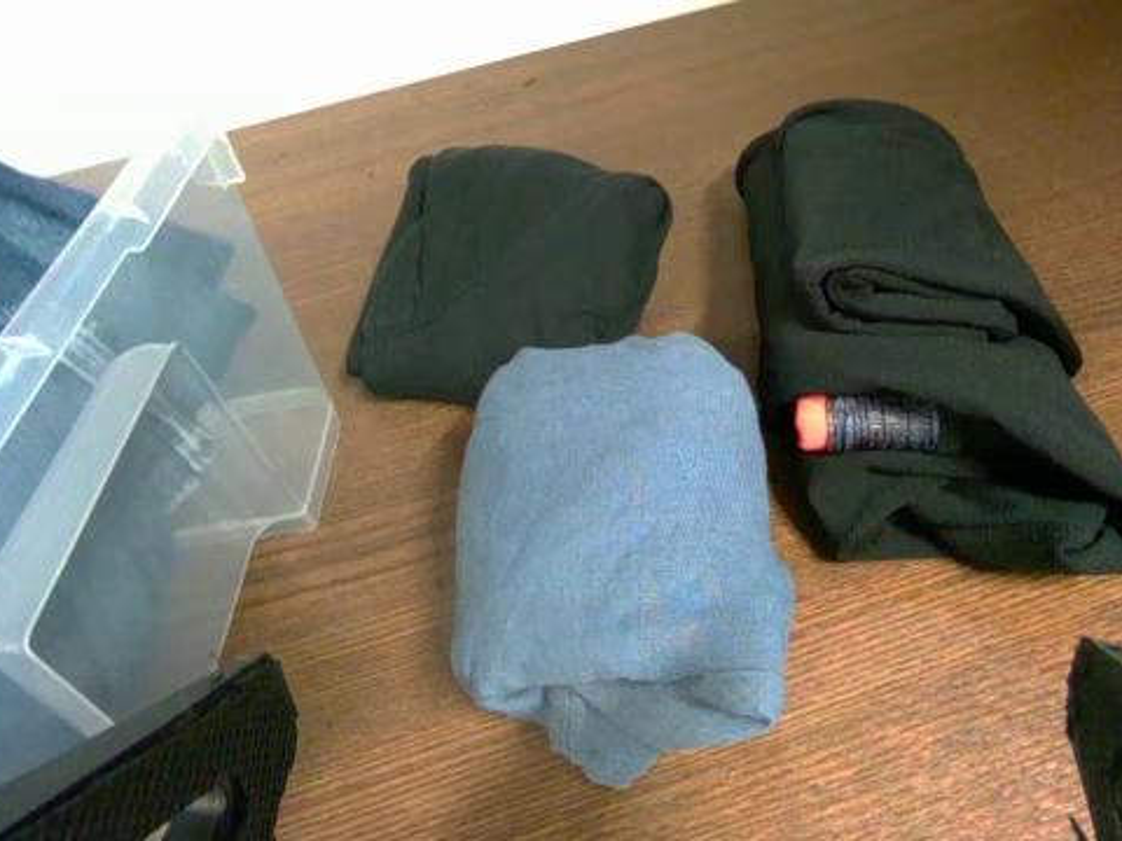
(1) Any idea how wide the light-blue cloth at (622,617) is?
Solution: ~8.9 centimetres
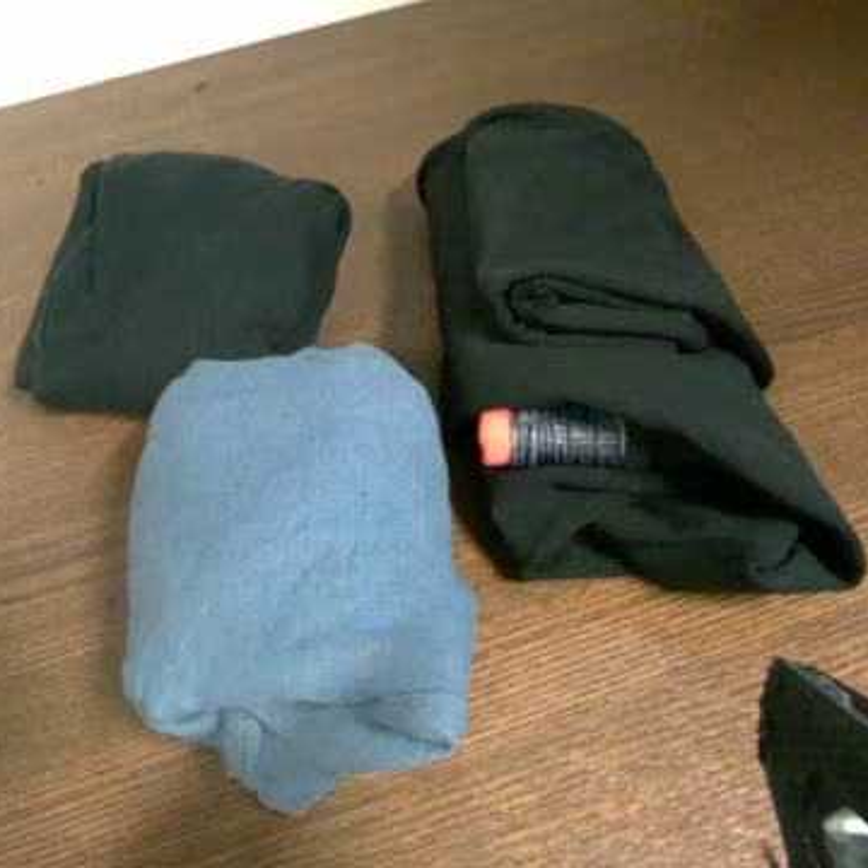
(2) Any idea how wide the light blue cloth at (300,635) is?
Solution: ~8.9 centimetres
